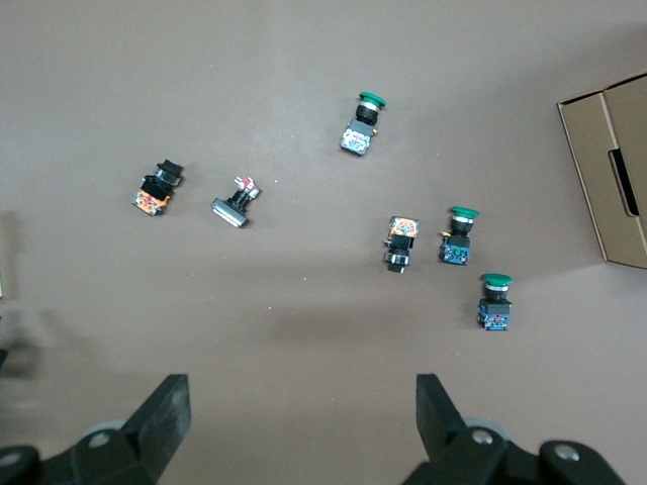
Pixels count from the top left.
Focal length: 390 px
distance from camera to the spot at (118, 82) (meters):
0.529
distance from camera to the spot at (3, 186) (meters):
0.543
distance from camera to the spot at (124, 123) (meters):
0.536
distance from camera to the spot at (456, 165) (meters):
0.551
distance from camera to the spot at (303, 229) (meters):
0.559
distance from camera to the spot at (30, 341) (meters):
0.576
